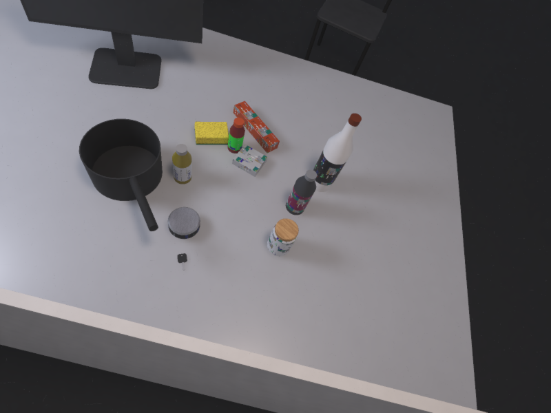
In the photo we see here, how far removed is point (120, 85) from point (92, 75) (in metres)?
0.094

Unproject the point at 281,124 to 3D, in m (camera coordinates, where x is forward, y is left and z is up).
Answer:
(1.254, -0.020, 0.285)

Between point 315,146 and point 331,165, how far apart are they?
22.9 centimetres

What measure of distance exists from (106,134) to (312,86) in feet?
2.522

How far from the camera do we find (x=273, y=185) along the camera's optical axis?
1.122 m

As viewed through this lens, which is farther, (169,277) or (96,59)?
(96,59)

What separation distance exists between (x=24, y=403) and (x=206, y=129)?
4.502 ft

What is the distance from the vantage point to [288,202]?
106.0cm

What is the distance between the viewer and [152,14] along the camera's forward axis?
106.8cm

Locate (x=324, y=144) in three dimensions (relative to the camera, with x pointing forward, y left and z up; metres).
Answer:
(1.251, -0.172, 0.217)

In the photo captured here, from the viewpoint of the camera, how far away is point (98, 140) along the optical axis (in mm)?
1002

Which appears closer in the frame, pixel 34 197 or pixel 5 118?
pixel 34 197

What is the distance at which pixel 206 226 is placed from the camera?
1009 mm

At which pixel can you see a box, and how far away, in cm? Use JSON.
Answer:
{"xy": [249, 160], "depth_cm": 111.8}

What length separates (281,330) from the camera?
91.0 centimetres

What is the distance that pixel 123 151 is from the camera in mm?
1069

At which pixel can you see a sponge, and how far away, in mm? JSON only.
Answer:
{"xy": [211, 133], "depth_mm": 1128}

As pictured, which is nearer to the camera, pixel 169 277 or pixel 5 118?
pixel 169 277

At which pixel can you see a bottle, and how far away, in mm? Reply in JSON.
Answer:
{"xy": [236, 135], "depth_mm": 1079}

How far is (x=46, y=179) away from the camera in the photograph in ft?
3.222

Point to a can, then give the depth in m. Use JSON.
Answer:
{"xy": [184, 222], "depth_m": 0.963}
